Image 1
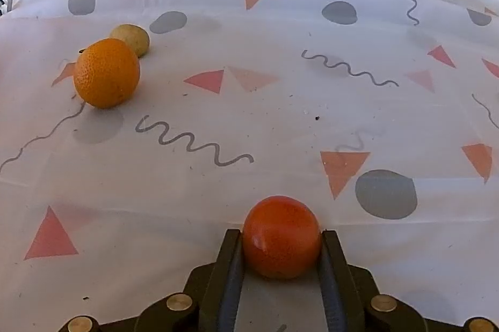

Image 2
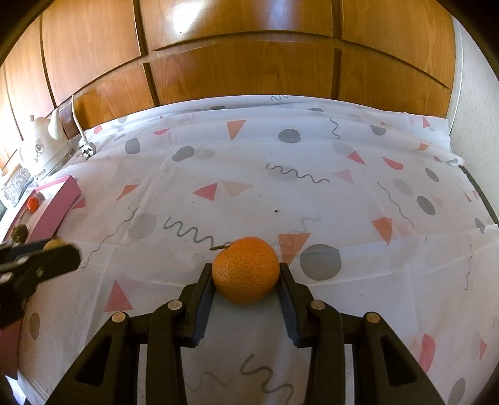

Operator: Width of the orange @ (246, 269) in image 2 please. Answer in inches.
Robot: Probably around 1.4 inches.
